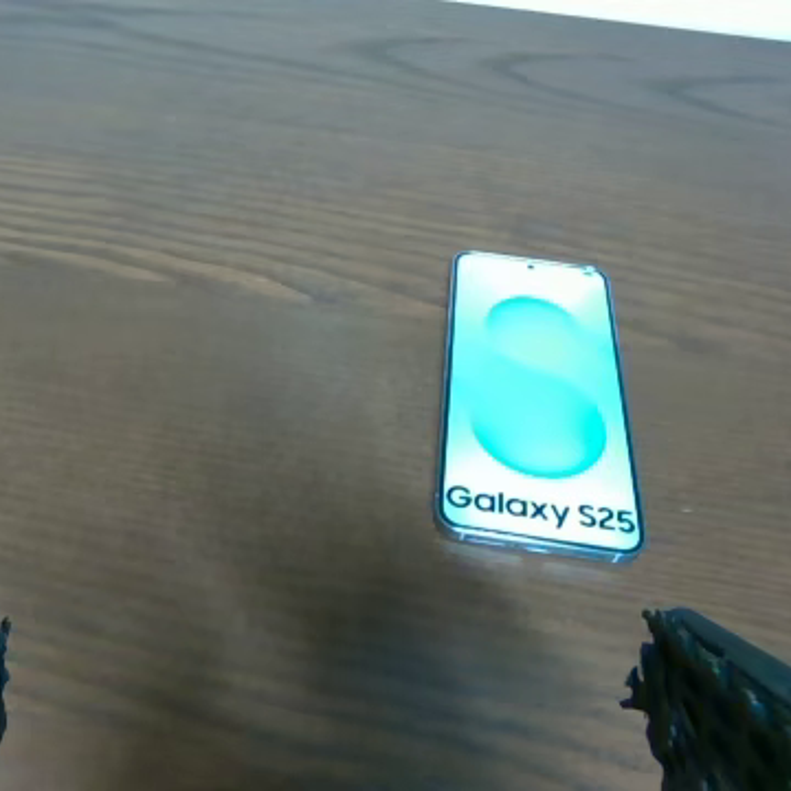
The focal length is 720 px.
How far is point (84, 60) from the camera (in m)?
0.439
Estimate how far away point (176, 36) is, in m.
0.468
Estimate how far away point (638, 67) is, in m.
0.482
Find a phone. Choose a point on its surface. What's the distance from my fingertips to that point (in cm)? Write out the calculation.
Where the fingertips would meet: pixel (315, 649), depth ≈ 9.5 cm
Phone: pixel (539, 486), depth ≈ 24.6 cm
Forward = object depth − fingertip depth = 24.6 − 9.5 = 15.1 cm
Right of the fingertips ≈ 7.6 cm
Down from the fingertips ≈ -0.3 cm
Total distance = √(forward² + right² + down²) = √(15.1² + 7.6² + (-0.3)²) = 16.9 cm
